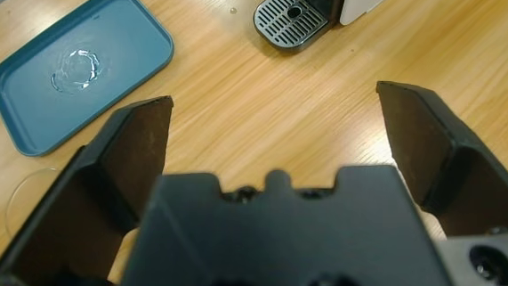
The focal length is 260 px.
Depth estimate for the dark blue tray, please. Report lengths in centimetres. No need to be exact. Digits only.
37
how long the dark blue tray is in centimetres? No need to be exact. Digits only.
24
